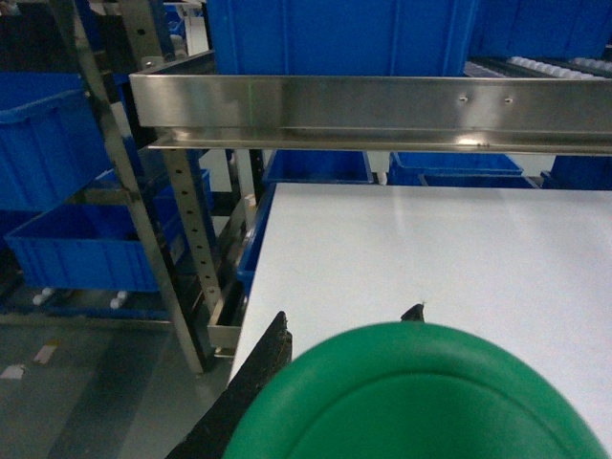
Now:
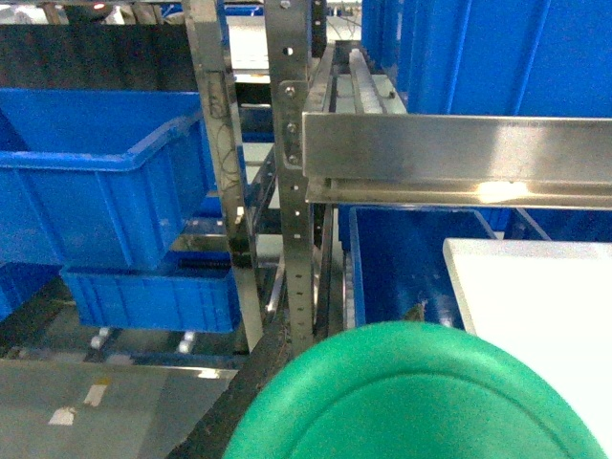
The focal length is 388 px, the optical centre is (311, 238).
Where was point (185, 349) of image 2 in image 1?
[115, 304]
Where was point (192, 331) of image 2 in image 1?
[124, 290]
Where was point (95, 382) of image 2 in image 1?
[46, 343]
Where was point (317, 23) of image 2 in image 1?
hidden
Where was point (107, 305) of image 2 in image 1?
[48, 266]
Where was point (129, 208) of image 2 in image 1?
[17, 156]
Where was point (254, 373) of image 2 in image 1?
on the gripper
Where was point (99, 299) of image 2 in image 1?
[41, 261]
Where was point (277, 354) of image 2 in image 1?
on the gripper
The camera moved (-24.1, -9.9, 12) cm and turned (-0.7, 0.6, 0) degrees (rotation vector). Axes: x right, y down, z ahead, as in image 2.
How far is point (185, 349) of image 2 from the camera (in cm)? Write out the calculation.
Same point in image 1: (115, 304)
Lens distortion: small
Without the rotation = (115, 304) rotated by (0.7, -0.6, 0) degrees = (110, 299)
Parallax in x = 110 - 185 = -75 px
Pixels from centre = 110 - 311 = -201 px
Depth = (focal length × move right - pixels from centre × move ahead) / parallax = (388 × (-24.1) - (-201) × 12) / (-75) = (-9350.8 - (-2412)) / (-75) = -6938.8 / (-75) = 92.5 cm
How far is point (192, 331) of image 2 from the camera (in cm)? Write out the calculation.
Same point in image 1: (124, 290)
Lens distortion: small
Without the rotation = (124, 290) rotated by (0.7, -0.6, 0) degrees = (119, 285)
Parallax in x = 119 - 192 = -73 px
Pixels from centre = 119 - 311 = -192 px
Depth = (focal length × move right - pixels from centre × move ahead) / parallax = (388 × (-24.1) - (-192) × 12) / (-73) = (-9350.8 - (-2304)) / (-73) = -7046.8 / (-73) = 96.5 cm
